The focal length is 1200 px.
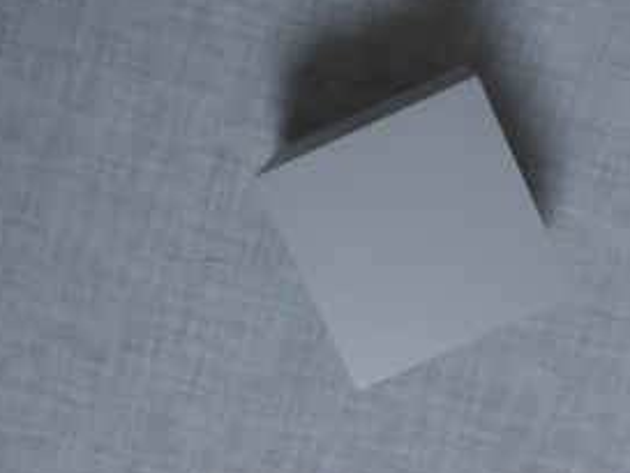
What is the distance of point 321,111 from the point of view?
0.943ft

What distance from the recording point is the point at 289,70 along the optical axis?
0.286 meters

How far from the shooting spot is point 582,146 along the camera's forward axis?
28.5 centimetres

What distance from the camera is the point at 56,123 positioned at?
0.959ft

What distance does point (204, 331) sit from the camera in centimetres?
30.0

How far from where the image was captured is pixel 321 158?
240mm

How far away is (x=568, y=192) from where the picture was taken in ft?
0.942

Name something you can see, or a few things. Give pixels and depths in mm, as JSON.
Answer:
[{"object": "cube", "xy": [411, 227], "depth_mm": 242}]
